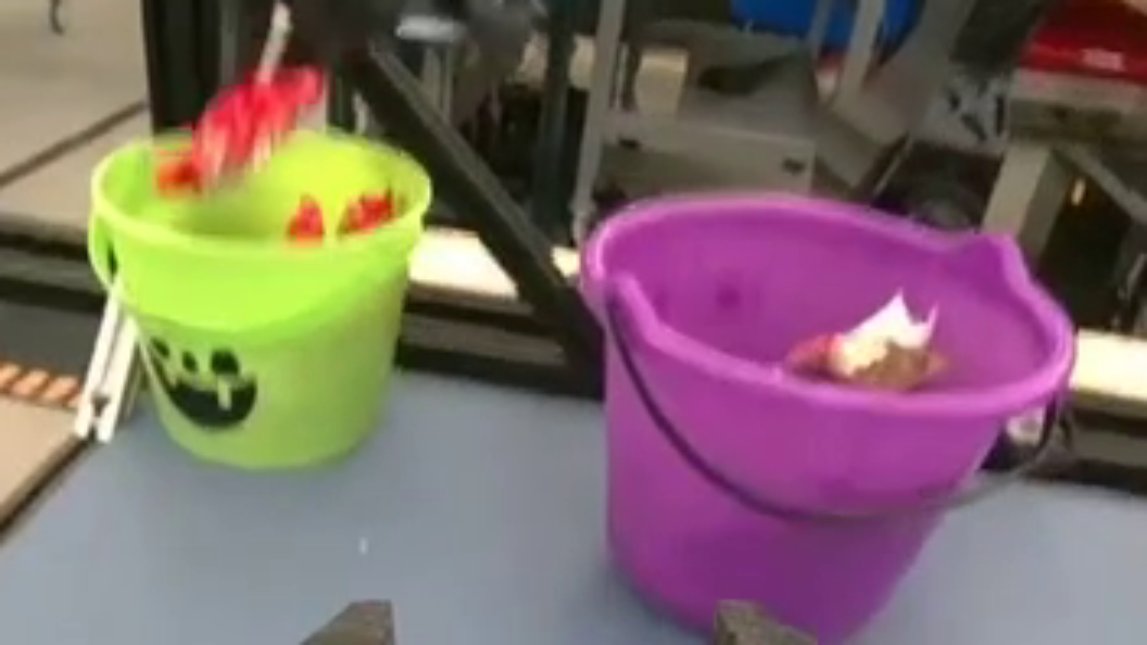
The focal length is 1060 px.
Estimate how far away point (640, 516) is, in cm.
38.9
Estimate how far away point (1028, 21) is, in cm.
43.7
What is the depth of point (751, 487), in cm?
33.7
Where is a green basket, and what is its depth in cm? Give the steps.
Position in the image: (268, 314)
Endpoints: (125, 299), (399, 299)
Size in the image = 399 - 125 = 274 px
Physical size ≈ 11.3 cm
Distance = focal length · physical size / size in the image = 1060 · 11.3 / 274 = 43.7 cm
